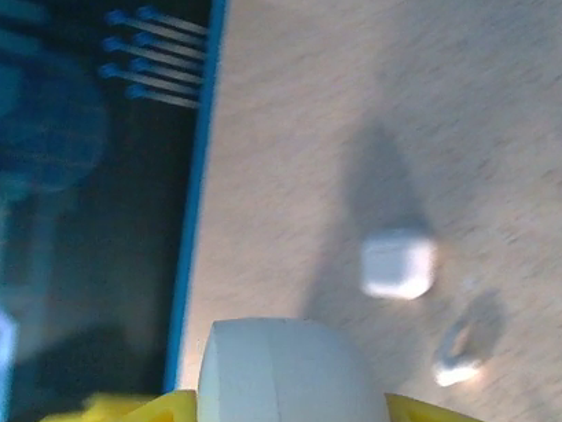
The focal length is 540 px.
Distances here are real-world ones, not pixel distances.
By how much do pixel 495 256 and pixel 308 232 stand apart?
0.651 ft

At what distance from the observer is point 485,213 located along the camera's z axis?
30.9 centimetres

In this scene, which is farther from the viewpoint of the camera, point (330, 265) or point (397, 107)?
point (330, 265)

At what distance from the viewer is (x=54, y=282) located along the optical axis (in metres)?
0.69

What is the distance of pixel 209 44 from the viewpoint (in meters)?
0.80

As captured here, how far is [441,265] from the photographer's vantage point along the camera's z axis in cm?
33.2

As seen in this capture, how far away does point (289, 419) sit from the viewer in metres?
0.08

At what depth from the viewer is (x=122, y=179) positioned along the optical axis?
736mm

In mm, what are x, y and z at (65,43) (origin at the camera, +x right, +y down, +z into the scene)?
(-278, -216, 701)

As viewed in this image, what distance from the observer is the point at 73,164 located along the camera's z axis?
70.6 cm

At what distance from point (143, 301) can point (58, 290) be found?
113 millimetres

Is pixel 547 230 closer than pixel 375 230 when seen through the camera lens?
Yes

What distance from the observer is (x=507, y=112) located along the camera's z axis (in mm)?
306

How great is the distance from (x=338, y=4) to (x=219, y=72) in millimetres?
276

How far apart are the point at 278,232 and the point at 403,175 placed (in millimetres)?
175

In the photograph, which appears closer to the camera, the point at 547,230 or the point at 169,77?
the point at 547,230

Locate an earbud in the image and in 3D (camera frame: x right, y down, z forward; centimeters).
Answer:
(454,356), at (9.9, 8.3, 30.2)

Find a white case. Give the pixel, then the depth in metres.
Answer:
(281, 371), 0.081 metres

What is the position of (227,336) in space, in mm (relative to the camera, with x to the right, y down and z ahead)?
(-9, 20, 86)
